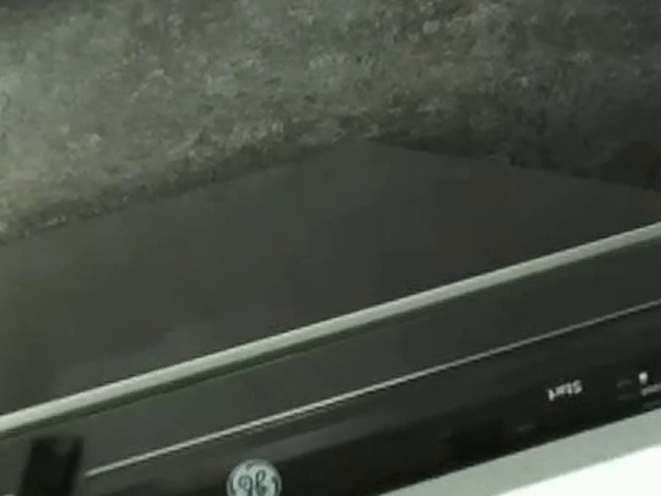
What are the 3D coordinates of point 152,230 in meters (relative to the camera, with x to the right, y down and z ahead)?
(-0.137, -0.013, 0.926)

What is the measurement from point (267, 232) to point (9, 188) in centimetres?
43.4

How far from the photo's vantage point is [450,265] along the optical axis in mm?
605

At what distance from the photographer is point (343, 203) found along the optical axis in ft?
2.744

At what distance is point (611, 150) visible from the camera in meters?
1.313

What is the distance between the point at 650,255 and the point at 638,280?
35mm

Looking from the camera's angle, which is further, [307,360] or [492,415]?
[307,360]

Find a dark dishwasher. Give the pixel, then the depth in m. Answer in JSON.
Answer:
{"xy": [164, 342], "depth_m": 0.595}

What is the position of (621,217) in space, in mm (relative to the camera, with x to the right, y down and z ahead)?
(138, -14, 616)

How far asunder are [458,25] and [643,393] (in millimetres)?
811

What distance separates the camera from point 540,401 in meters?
0.472

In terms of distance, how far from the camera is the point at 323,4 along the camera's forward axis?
3.944 ft

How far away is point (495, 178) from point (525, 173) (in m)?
0.020

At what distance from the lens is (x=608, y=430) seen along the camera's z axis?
44.2 centimetres

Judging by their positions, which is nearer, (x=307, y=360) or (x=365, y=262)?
(x=307, y=360)

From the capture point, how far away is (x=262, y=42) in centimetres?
119.0

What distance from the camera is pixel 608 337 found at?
477 mm

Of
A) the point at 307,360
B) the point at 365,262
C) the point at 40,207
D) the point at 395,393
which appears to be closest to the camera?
the point at 395,393
